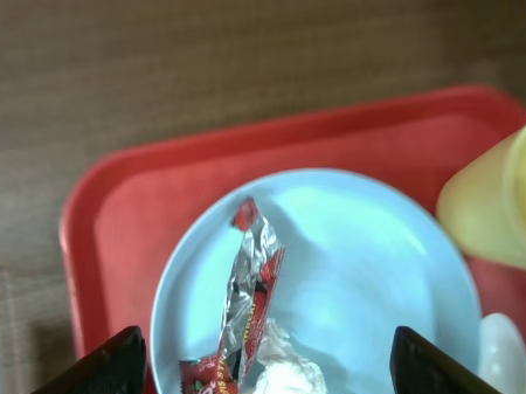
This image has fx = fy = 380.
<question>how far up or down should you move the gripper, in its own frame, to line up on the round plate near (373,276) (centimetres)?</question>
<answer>down: 6.5 cm</answer>
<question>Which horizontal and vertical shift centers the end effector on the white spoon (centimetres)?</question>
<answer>right: 13.9 cm / down: 10.8 cm</answer>
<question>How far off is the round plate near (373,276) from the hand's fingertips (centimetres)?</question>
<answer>15.0 cm</answer>
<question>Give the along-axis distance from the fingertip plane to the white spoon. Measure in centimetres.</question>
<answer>8.7 cm</answer>
